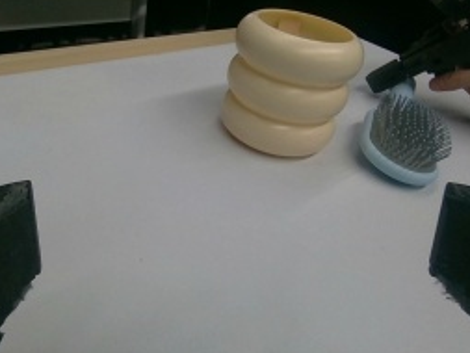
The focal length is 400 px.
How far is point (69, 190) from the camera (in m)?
0.269
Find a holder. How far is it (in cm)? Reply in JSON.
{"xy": [290, 80], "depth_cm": 29.7}
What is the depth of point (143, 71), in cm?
43.6
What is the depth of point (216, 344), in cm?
19.9
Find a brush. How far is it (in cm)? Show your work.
Pixel: (405, 136)
Endpoints: (372, 109), (441, 159)
Size in pixels = √((441 - 372)² + (159 - 109)²) = 85 px
Real size ≈ 7.1 cm
Distance from the camera = focal length · real size / size in pixels = 400 · 7.1 / 85 = 33.4 cm
